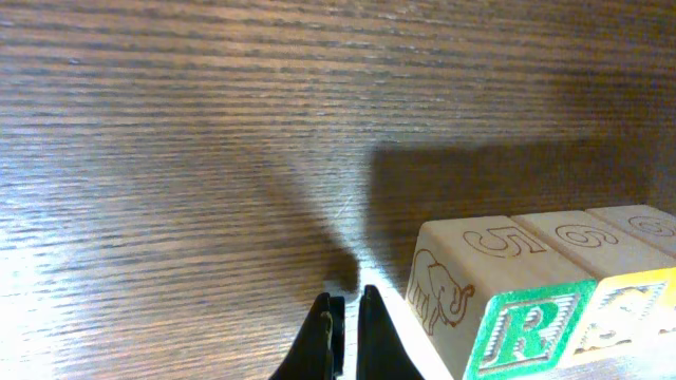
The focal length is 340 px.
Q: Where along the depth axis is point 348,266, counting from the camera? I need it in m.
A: 0.099
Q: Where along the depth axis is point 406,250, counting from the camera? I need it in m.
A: 0.102
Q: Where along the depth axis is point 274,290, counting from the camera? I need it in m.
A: 0.095
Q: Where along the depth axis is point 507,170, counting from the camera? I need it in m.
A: 0.102
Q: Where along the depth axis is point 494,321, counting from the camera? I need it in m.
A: 0.074
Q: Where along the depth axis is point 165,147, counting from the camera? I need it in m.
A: 0.073
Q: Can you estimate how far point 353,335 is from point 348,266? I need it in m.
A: 0.026
